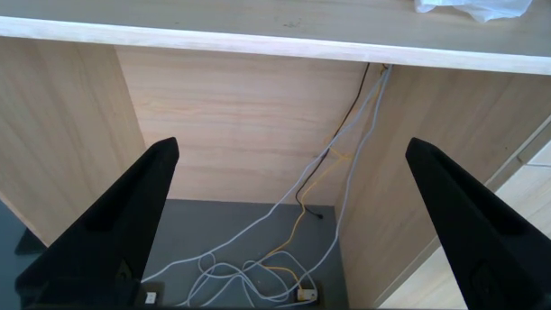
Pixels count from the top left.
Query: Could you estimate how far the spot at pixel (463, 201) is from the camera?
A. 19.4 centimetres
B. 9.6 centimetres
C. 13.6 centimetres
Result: B
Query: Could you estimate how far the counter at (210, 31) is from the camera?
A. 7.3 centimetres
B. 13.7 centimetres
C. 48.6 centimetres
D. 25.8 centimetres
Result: D
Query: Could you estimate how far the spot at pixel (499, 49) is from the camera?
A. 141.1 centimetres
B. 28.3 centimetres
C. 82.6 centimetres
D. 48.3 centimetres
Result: B
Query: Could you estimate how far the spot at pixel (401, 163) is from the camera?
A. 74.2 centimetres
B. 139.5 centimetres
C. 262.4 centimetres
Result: A
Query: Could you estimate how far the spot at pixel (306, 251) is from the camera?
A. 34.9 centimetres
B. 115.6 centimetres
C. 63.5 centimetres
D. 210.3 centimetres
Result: B
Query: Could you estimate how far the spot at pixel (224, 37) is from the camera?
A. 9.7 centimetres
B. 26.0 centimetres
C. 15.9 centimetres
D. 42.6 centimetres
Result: B
